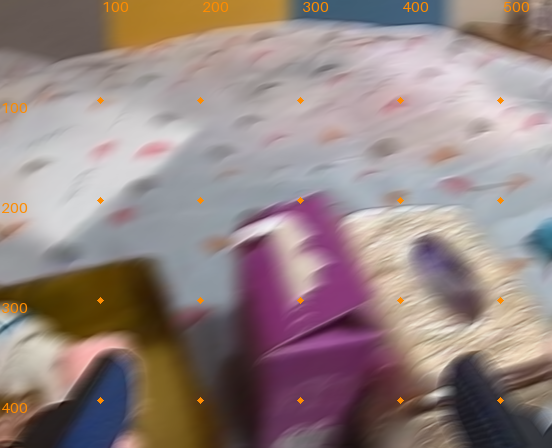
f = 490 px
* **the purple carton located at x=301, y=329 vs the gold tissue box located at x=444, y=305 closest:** purple carton
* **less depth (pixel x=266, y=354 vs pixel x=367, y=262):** pixel x=266, y=354
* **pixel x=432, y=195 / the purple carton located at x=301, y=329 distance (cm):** 38.4
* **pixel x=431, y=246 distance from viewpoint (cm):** 32.4
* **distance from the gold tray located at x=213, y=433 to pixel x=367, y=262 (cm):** 14.2
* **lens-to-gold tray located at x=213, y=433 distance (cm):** 26.7
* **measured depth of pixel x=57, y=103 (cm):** 64.8
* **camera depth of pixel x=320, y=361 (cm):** 23.6
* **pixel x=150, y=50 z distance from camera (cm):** 94.4
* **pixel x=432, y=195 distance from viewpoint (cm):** 55.7
